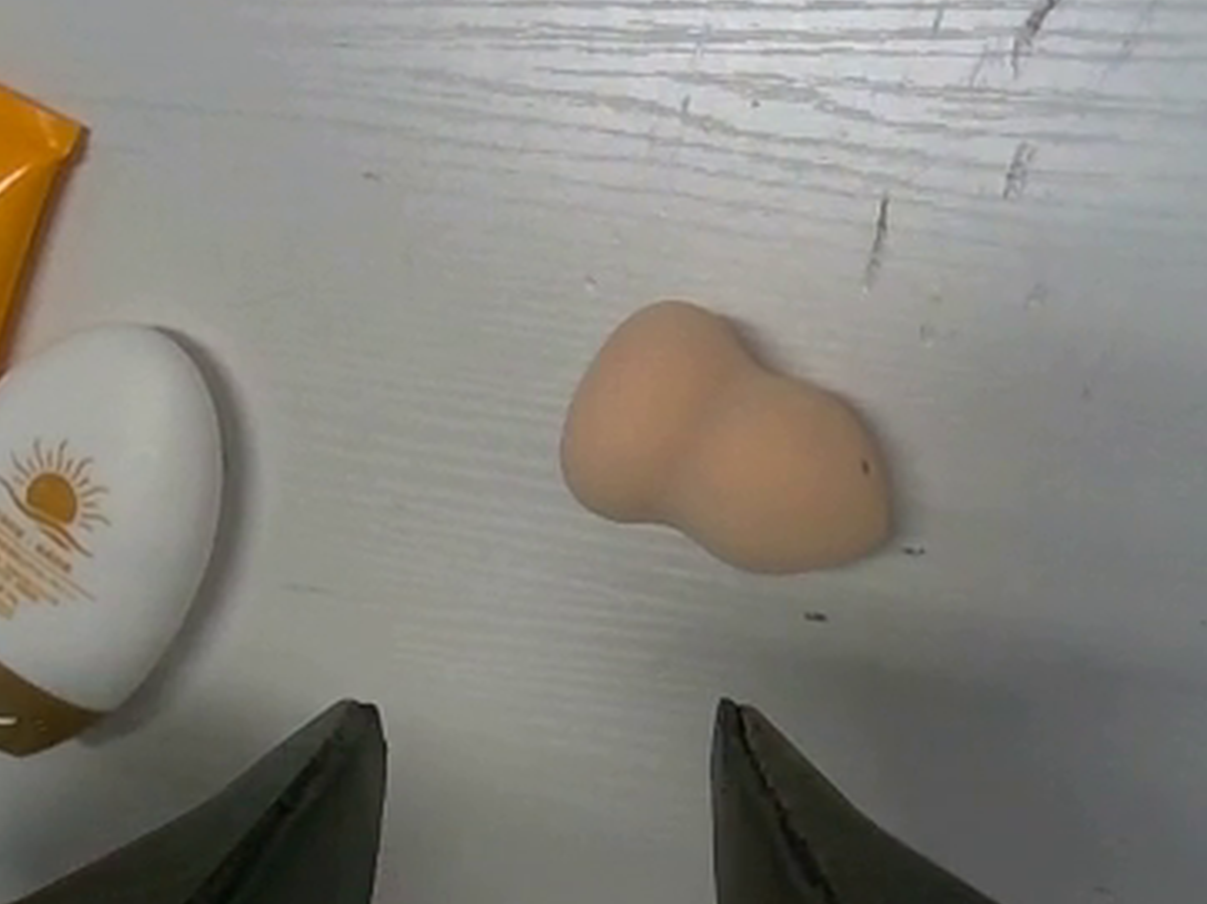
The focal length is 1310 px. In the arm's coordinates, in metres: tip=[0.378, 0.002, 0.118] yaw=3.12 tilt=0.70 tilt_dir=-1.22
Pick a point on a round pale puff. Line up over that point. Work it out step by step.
Round pale puff: pixel (701, 441)
Spot straight below the gripper: (730, 550)
Gap right in the picture: about 0.001 m
Gap up in the picture: about 0.025 m
Picture right, in the arm's axes = (cos(yaw), sin(yaw)) = (cos(3.12), sin(3.12)) = (-1.000, 0.022)
Picture up, in the arm's axes = (-sin(yaw), cos(yaw)) = (-0.022, -1.000)
Move = gap right * picture right + gap up * picture up = 0.001 * (-1.000, 0.022) + 0.025 * (-0.022, -1.000) = (-0.002, -0.025) m
Goal = tip + move = (0.378, 0.002) + (-0.002, -0.025) = (0.376, -0.023) m
Distance to move = sqrt((-0.002)^2 + (-0.025)^2) = 0.025 m
Already lined up (within 0.02 m)? 0.025 >= 0.02, so no
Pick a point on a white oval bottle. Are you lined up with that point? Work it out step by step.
White oval bottle: pixel (78, 492)
Spot straight below the gripper: (730, 550)
Gap right in the picture: about -0.128 m
Gap up in the picture: about 0.007 m
Picture right, in the arm's axes = (cos(yaw), sin(yaw)) = (cos(3.12), sin(3.12)) = (-1.000, 0.022)
Picture up, in the arm's axes = (-sin(yaw), cos(yaw)) = (-0.022, -1.000)
Move = gap right * picture right + gap up * picture up = -0.128 * (-1.000, 0.022) + 0.007 * (-0.022, -1.000) = (0.128, -0.010) m
Goal = tip + move = (0.378, 0.002) + (0.128, -0.010) = (0.506, -0.008) m
Distance to move = sqrt(0.128^2 + (-0.010)^2) = 0.128 m
Lined up (within 0.02 m)? 0.128 >= 0.02, so no
